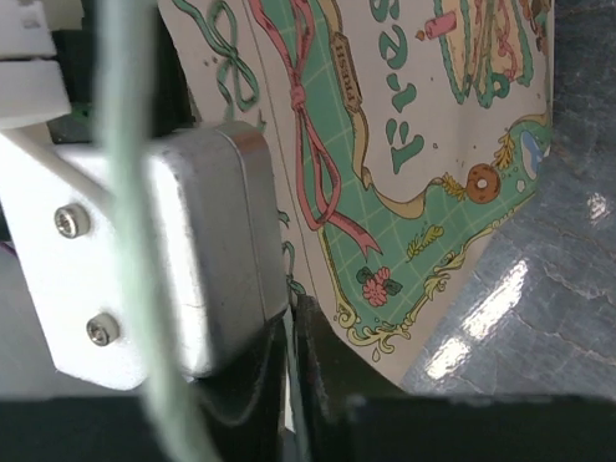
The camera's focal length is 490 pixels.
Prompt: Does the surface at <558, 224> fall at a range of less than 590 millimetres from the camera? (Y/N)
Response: Y

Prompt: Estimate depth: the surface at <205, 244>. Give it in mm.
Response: 76 millimetres

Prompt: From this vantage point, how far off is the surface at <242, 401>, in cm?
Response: 7 centimetres

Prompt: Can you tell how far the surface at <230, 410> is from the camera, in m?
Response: 0.07 metres

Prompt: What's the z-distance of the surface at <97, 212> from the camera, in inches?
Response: 3 inches

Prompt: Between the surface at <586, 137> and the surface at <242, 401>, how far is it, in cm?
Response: 31 centimetres

